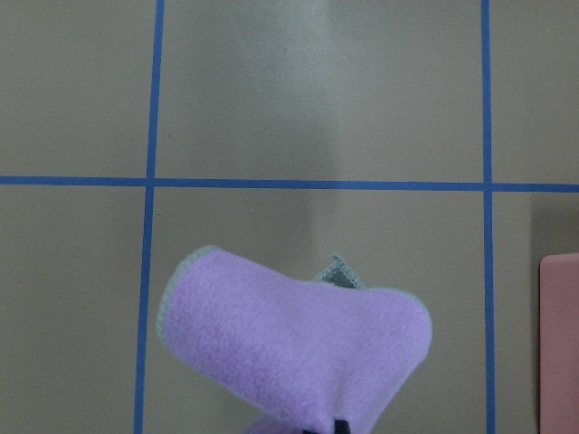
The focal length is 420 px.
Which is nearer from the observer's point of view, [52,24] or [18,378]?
[18,378]

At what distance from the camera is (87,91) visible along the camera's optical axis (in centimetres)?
50.6

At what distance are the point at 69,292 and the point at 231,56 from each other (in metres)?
0.340

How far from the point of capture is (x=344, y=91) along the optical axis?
0.504m

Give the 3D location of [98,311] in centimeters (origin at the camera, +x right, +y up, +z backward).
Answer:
(-22.4, -11.2, -48.7)

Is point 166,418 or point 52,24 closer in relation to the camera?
point 166,418

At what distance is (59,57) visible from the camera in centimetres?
50.9

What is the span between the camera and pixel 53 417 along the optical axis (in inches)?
18.78

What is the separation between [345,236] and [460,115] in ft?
0.660

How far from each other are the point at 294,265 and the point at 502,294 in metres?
0.243

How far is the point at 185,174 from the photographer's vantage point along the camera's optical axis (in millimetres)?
498

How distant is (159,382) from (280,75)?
1.271 ft

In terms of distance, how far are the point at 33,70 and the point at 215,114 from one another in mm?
231

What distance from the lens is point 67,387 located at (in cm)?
48.0

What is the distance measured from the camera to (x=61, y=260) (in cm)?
49.1

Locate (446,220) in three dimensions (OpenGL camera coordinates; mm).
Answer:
(183, -5, -491)

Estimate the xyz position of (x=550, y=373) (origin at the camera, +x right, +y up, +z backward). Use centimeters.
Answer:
(28.3, -17.2, -45.3)

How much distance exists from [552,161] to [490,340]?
0.733ft

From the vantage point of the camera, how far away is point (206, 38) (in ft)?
1.674

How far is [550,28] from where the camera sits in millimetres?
507
